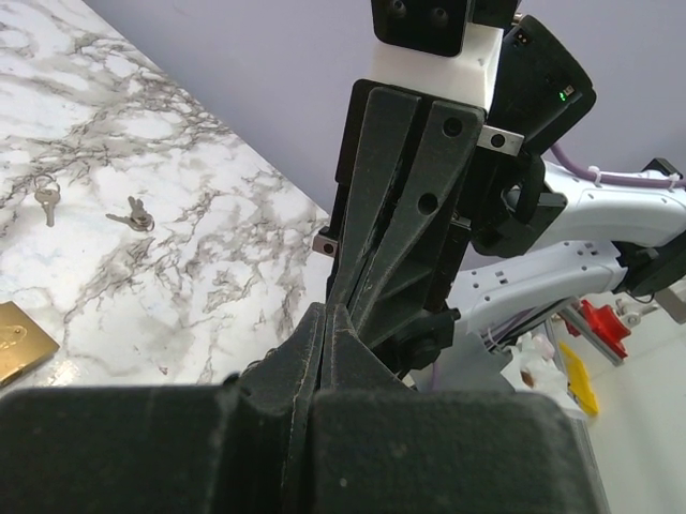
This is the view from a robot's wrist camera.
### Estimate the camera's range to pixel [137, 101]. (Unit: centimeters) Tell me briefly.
57 cm, roughly.

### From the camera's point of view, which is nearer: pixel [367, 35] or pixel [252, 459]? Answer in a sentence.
The closer one is pixel [252, 459].

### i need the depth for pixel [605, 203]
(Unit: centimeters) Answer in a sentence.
I'd estimate 35 cm.

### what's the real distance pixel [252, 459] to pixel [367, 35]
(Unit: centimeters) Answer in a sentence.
I get 66 cm.

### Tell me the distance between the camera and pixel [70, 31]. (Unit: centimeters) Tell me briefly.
Looks like 57 cm.

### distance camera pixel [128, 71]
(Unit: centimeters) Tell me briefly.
60 cm from the camera.

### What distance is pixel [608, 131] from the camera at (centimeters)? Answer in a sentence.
I'd say 60 cm.

